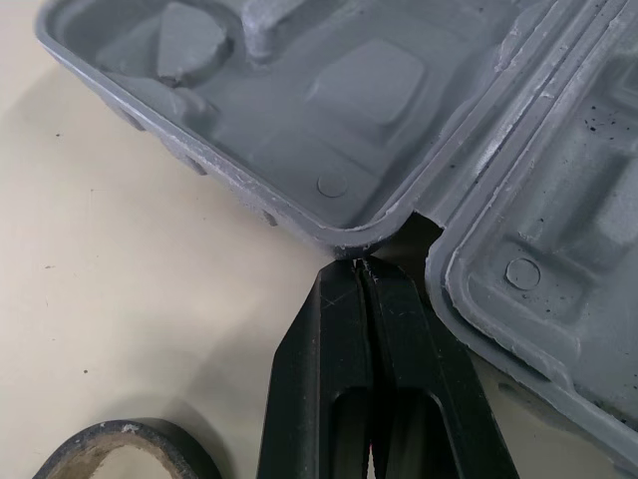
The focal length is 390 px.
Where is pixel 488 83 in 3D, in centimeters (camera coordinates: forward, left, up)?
(10.4, -4.5, 4.1)

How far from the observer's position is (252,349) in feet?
0.312

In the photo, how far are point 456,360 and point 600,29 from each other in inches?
4.06

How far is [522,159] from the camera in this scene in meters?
0.087

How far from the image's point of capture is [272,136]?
0.359ft

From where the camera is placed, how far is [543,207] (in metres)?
0.092

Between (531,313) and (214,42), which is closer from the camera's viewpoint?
(531,313)

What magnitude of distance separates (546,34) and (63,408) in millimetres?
153

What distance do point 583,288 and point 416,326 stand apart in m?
0.049

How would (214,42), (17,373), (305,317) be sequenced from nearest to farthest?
(305,317) → (17,373) → (214,42)

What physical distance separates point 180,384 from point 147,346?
1.3 cm

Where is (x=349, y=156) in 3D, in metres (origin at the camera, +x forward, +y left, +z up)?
(0.107, -0.008, 0.022)

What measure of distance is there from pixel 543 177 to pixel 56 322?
5.02 inches

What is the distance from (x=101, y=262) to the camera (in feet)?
0.347

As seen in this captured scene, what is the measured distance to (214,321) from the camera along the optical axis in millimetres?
99

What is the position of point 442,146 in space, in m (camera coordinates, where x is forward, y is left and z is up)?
(0.094, -0.030, 0.022)

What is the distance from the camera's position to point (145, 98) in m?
0.105

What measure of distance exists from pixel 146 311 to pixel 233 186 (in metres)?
0.042

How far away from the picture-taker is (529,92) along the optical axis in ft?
0.314

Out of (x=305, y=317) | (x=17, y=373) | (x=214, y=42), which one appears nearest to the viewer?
(x=305, y=317)

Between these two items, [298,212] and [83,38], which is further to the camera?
[83,38]

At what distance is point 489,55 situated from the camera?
11.5 centimetres

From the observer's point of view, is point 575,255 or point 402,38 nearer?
point 575,255
